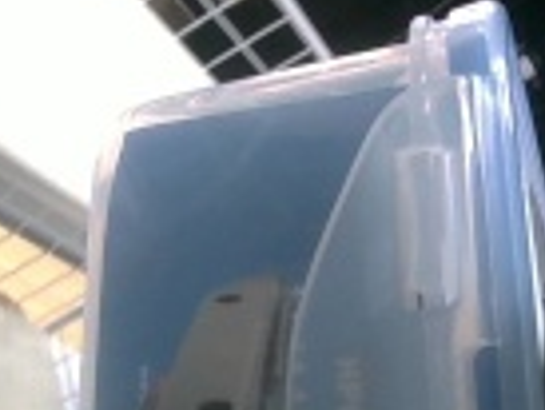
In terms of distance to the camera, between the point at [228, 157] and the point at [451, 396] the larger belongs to the point at [228, 157].
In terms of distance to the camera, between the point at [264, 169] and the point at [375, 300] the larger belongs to the point at [264, 169].
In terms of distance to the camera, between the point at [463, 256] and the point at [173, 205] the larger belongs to the point at [173, 205].
